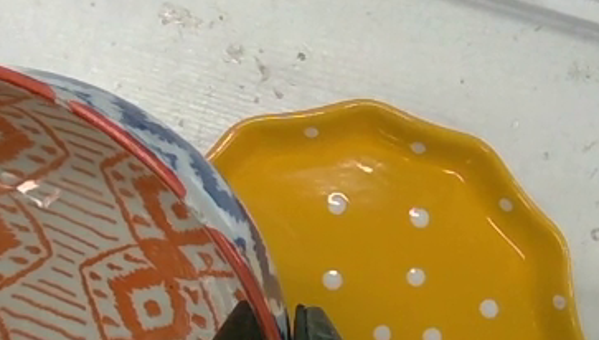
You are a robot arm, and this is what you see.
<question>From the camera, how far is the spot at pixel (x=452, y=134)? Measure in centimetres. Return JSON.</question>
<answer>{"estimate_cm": 30.0}</answer>
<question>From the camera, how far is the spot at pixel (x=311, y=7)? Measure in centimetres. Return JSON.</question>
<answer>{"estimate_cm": 37.1}</answer>
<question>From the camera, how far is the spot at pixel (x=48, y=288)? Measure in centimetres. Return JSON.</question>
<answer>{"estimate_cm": 17.3}</answer>
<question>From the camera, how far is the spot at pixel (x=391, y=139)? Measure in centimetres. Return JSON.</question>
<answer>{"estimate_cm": 30.8}</answer>
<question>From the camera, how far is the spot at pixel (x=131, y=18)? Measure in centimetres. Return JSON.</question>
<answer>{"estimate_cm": 37.2}</answer>
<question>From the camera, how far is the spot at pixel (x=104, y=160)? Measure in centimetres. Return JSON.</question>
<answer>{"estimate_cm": 15.6}</answer>
